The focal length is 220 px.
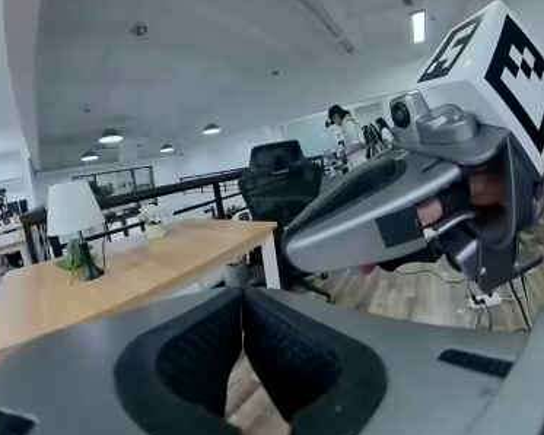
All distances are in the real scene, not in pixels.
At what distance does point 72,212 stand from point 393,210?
2.882ft

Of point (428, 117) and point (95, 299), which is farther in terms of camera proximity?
point (95, 299)

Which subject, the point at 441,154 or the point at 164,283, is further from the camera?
the point at 164,283

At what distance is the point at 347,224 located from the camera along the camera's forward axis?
0.414 ft

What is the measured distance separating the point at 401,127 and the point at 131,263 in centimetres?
101.4

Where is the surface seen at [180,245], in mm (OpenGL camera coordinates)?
(-437, -146, -1007)

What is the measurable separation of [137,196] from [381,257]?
1.739 meters

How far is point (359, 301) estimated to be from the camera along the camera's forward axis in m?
1.669

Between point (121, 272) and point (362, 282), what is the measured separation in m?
1.828

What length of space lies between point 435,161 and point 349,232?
0.226 ft

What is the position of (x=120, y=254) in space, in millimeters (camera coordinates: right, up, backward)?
(-736, -207, -942)

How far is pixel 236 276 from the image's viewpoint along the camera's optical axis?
6.563ft

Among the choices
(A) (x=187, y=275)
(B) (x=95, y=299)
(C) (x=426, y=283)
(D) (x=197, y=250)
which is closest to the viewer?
(B) (x=95, y=299)

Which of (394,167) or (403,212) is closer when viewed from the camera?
(403,212)

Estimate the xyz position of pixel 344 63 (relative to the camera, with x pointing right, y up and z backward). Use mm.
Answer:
(2112, 4081, -5034)

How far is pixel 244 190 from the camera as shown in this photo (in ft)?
4.630

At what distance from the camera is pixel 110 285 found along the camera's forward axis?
64.6 centimetres

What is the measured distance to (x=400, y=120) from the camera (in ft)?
0.499

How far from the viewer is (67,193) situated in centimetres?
57.1

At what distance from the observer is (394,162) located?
153 millimetres

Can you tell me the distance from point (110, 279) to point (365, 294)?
174.9 cm

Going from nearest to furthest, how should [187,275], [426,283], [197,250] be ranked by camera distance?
[187,275]
[197,250]
[426,283]

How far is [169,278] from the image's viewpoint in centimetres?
69.7
